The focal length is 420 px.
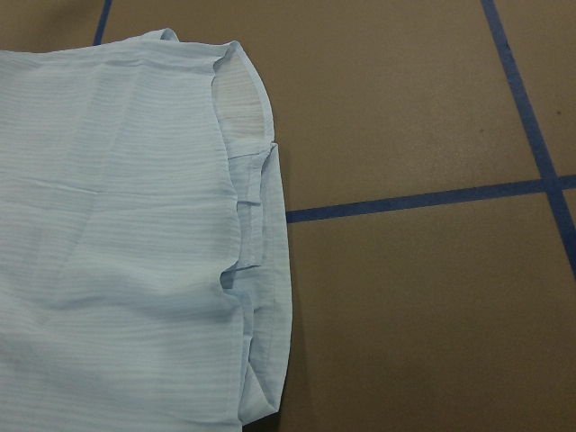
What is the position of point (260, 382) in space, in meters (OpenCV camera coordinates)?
(-0.018, 0.105, 0.259)

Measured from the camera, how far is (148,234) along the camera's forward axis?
32.8cm

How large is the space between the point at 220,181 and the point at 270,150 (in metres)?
0.05

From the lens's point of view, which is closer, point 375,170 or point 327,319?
point 327,319

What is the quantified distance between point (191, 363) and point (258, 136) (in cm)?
18.6

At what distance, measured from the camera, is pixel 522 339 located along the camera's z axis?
242 millimetres

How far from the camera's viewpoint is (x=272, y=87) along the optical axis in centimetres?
37.7

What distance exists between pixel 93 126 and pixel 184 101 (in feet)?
0.31

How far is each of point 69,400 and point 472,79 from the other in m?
0.38

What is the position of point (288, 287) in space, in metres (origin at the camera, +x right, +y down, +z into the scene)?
(0.000, 0.050, 0.285)

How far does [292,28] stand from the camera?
0.41 metres

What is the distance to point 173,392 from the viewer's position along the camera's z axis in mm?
271

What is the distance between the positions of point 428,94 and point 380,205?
10.7 centimetres

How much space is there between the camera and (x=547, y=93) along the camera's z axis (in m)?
0.31

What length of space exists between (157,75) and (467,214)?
32.1 centimetres

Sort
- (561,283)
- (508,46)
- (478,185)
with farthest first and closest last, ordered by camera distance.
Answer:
(508,46)
(478,185)
(561,283)

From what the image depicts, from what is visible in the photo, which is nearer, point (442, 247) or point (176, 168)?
point (442, 247)

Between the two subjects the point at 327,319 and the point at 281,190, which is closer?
the point at 327,319

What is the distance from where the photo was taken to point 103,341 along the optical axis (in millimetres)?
297

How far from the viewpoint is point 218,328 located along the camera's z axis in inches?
11.10

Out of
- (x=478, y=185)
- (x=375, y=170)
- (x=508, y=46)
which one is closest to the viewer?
(x=478, y=185)

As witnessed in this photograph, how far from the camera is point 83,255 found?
1.062 ft

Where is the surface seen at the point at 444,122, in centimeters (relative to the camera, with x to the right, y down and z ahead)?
(11.9, -7.0, 31.9)
